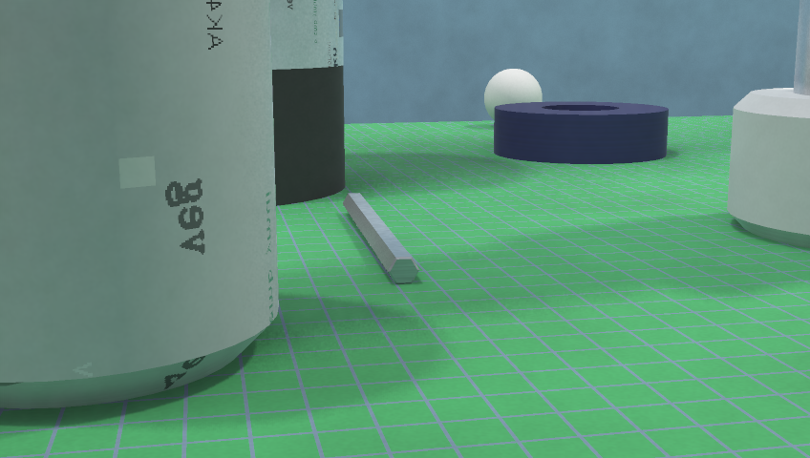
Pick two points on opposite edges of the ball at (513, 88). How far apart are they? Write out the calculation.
Real size ≈ 2.8 cm
Edge pixels: (484, 99), (536, 81)
Apparent size = √((536 - 484)² + (99 - 81)²) = 55 px
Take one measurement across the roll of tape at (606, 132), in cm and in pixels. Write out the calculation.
Real size ≈ 6.9 cm
Edge pixels: (494, 132), (667, 132)
Apparent size = 667 - 494 = 173 px
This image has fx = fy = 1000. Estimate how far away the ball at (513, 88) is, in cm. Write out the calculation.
Distance = focal length · real size / apparent size = 1000 · 2.8 / 55 = 50.9 cm
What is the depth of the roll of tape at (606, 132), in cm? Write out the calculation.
Distance = focal length · real size / apparent size = 1000 · 6.9 / 173 = 39.9 cm
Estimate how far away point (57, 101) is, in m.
0.125
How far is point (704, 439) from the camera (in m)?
0.127
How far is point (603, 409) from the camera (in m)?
0.137
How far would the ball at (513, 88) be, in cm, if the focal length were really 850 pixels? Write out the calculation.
Distance = focal length · real size / apparent size = 850 · 2.8 / 55 = 43.3 cm
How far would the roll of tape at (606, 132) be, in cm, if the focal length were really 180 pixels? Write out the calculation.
Distance = focal length · real size / apparent size = 180 · 6.9 / 173 = 7.2 cm
